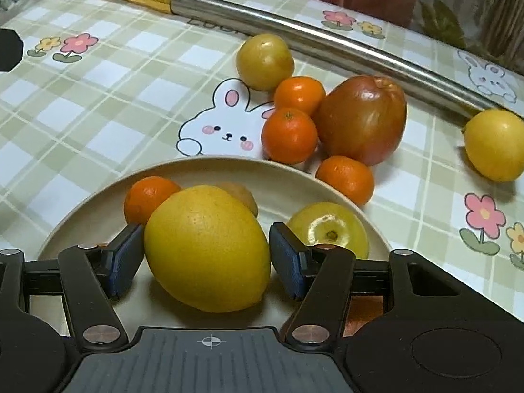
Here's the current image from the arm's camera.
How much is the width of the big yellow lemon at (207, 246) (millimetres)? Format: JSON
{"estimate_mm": 45}
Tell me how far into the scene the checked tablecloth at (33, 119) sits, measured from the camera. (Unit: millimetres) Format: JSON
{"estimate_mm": 289}
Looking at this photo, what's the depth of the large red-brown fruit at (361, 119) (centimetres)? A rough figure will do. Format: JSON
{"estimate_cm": 21}
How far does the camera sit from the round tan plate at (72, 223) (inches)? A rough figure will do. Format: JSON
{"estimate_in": 6}
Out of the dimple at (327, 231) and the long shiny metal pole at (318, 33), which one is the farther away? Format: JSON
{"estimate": "long shiny metal pole"}
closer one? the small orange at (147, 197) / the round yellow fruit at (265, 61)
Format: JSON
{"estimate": "small orange"}
